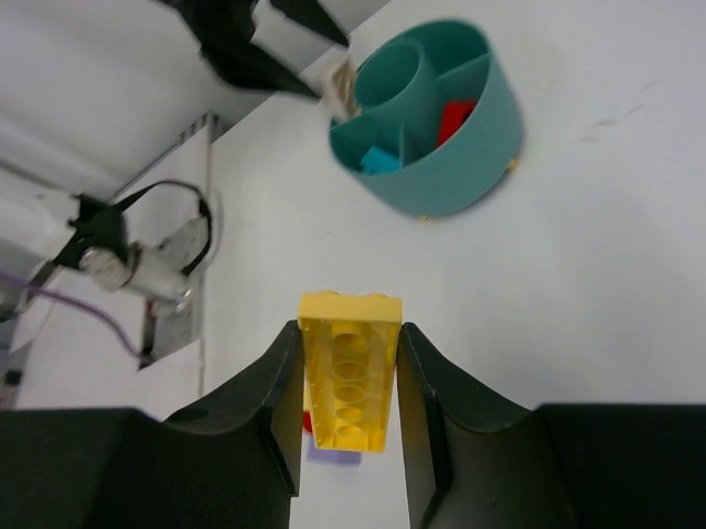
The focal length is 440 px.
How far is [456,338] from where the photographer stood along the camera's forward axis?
344 millimetres

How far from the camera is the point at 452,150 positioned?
0.997 ft

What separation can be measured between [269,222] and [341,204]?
114mm

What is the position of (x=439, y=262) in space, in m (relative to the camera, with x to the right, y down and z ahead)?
(0.068, -0.006, 0.378)

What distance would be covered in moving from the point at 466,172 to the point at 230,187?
1.347 ft

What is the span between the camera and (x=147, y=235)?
2.334ft

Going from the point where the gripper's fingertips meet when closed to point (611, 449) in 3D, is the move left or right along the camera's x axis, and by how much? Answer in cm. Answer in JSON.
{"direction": "right", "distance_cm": 2.2}

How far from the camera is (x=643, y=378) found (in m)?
0.263

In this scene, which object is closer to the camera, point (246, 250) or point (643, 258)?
point (643, 258)

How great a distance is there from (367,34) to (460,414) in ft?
1.978

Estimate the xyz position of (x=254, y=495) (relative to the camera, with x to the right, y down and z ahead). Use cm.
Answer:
(-1.7, 3.6, 6.9)

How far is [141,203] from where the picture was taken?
0.770 m

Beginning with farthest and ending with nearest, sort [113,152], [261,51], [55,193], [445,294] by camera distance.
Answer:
1. [113,152]
2. [55,193]
3. [445,294]
4. [261,51]

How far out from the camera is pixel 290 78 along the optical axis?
33.9 centimetres

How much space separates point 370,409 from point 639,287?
0.216m

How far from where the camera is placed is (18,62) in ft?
2.167

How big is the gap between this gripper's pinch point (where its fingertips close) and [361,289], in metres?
0.269

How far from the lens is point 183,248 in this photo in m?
0.617

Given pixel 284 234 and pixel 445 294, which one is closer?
pixel 445 294

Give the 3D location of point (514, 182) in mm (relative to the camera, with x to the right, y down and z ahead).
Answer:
(129, -74, 364)

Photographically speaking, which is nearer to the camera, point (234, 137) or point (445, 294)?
point (445, 294)

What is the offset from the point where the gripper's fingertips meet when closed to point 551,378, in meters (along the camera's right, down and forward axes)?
(0.132, 0.052, 0.144)

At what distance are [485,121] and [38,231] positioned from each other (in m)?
0.452

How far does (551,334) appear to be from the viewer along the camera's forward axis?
11.94 inches

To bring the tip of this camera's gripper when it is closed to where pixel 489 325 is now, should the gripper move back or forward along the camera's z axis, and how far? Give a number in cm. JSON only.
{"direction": "forward", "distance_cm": 18.3}

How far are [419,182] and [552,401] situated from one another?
0.179m

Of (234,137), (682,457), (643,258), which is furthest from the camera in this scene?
(234,137)
